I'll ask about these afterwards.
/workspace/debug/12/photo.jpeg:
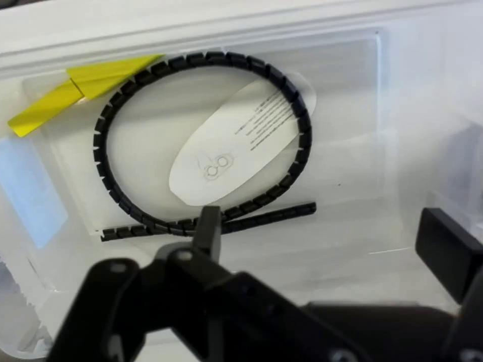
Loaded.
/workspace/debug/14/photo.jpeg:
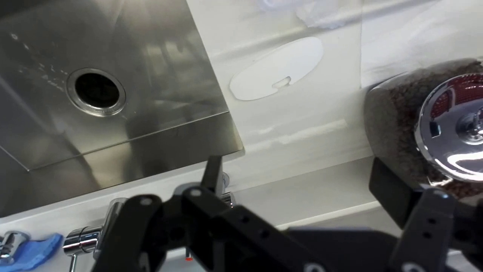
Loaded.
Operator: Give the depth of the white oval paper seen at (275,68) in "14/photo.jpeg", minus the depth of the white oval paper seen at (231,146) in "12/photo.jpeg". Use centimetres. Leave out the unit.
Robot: 10.4
